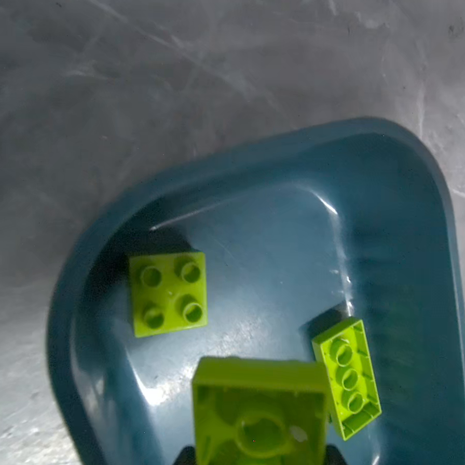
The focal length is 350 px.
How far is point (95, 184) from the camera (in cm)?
14.8
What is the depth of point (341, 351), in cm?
20.7
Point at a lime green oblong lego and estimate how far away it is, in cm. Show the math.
Pixel: (341, 353)
Edges: (335, 325), (361, 429)
Apparent size = sqrt((361 - 335)**2 + (429 - 325)**2) = 107 px
Real size ~ 6.8 cm
Distance = focal length * real size / apparent size = 350 * 6.8 / 107 = 22.2 cm
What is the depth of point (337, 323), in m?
0.211
